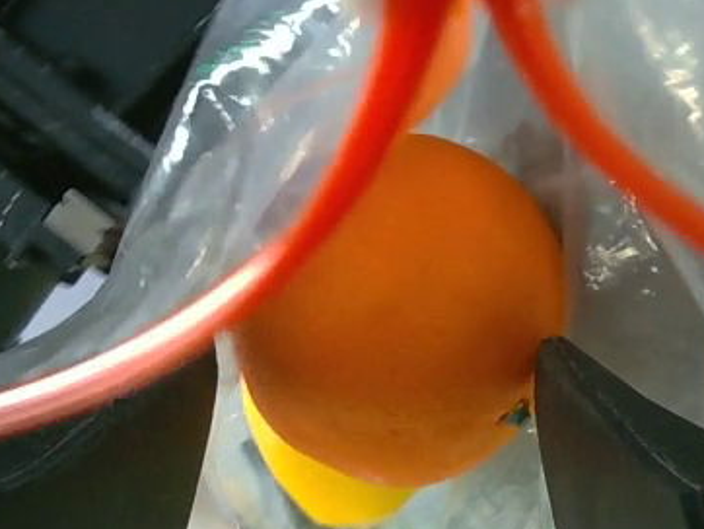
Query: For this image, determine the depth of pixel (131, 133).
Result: 14.4 centimeters
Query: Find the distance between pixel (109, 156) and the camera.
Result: 14.2 centimeters
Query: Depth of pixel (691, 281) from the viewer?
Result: 13.6 centimeters
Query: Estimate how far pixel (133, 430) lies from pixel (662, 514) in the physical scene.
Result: 6.9 centimeters
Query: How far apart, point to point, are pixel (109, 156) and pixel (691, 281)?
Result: 10.9 centimeters
